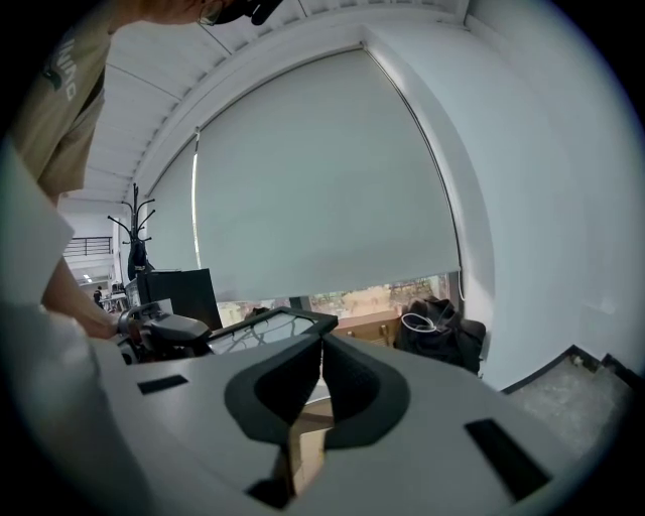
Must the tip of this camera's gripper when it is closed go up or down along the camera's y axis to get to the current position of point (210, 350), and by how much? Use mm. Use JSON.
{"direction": "down", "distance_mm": 42}

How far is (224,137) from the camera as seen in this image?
0.923 m

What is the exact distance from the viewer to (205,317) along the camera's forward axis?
2.144 ft

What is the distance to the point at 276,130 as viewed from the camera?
0.792 meters

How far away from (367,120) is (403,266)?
809 mm

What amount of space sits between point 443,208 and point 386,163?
352 mm

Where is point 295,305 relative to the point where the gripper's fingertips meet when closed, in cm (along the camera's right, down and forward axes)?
(-16.1, 23.0, 76.4)

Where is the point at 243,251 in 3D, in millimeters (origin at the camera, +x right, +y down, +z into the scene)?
(-511, -42, 897)

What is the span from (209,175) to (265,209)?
2.353 ft

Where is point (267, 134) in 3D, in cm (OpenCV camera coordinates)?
(-37.5, -81.8, 81.1)

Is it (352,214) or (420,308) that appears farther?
(352,214)

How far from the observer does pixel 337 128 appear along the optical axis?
69.7 centimetres

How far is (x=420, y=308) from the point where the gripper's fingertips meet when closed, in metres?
0.660

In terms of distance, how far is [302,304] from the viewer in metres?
0.871

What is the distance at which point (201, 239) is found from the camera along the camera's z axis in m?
1.024

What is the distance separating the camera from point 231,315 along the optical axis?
141.8 centimetres

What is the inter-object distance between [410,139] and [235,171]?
1104 mm

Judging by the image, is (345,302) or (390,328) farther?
(345,302)

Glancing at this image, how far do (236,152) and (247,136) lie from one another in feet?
0.466

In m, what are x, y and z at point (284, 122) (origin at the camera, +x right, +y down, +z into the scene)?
(-0.255, -0.877, 0.775)

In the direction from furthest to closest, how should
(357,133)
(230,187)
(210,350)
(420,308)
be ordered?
(230,187), (357,133), (420,308), (210,350)

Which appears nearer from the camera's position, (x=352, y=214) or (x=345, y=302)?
(x=352, y=214)

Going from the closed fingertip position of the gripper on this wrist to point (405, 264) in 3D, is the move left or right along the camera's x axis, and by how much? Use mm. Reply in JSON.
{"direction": "right", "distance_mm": 387}

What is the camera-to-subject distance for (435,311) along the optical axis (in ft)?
1.865

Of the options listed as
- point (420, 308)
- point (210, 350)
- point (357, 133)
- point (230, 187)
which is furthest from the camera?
point (230, 187)

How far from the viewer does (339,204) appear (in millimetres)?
724

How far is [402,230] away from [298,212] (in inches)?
20.71
